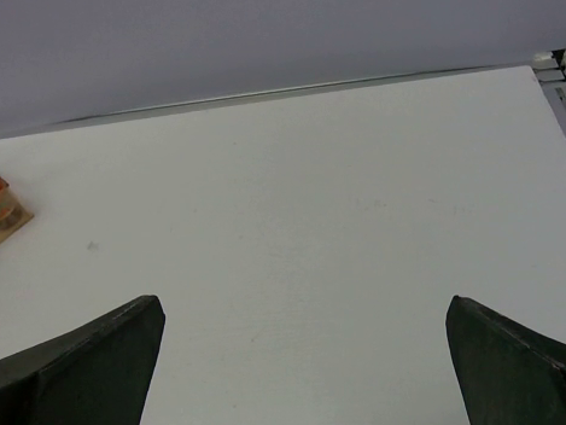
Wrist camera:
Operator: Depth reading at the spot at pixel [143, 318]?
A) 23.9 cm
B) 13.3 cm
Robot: B) 13.3 cm
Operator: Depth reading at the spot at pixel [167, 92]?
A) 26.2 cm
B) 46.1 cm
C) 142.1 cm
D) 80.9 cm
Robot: D) 80.9 cm
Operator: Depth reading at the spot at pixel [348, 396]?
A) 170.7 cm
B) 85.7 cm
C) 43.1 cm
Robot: C) 43.1 cm
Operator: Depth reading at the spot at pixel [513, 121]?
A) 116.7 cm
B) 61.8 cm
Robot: B) 61.8 cm
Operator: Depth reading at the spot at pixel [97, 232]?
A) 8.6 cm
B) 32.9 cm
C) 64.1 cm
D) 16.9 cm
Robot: C) 64.1 cm
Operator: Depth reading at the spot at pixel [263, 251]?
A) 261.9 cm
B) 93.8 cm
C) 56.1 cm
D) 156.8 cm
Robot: C) 56.1 cm
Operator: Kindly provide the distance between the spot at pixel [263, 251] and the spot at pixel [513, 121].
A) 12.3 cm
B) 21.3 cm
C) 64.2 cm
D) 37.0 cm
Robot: D) 37.0 cm
